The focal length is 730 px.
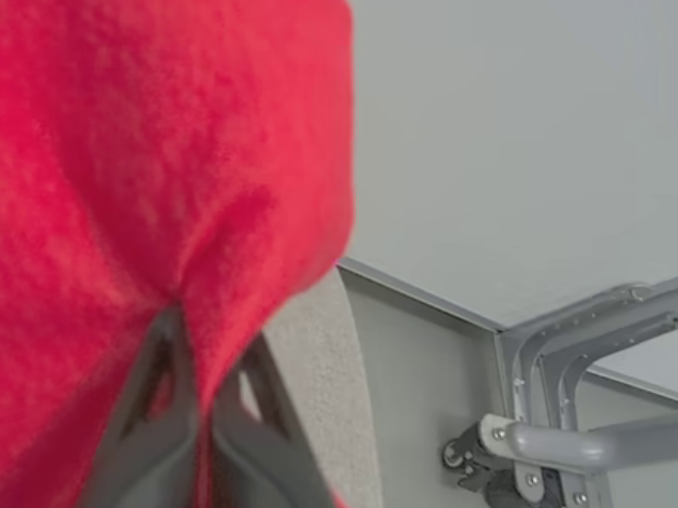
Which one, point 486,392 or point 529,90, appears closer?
point 529,90

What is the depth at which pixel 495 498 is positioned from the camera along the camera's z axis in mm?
817

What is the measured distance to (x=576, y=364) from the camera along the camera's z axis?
0.877 metres

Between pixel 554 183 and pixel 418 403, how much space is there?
0.930ft

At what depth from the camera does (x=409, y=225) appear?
0.738 meters

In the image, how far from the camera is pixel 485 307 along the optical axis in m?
0.883

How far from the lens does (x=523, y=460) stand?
31.70 inches

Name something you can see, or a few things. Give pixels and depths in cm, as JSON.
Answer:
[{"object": "bracket", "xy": [569, 428], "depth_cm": 86.5}]

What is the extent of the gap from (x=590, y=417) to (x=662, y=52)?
49.9cm

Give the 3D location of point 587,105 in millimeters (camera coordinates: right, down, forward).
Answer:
(190, -116, 610)

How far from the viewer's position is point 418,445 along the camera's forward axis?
2.604 ft

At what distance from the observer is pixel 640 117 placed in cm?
62.4

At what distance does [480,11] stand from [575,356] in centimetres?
46.8

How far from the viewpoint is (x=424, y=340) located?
2.854ft

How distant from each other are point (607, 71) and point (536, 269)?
28.1 centimetres

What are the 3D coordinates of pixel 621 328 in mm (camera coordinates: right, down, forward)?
(294, 80, 823)
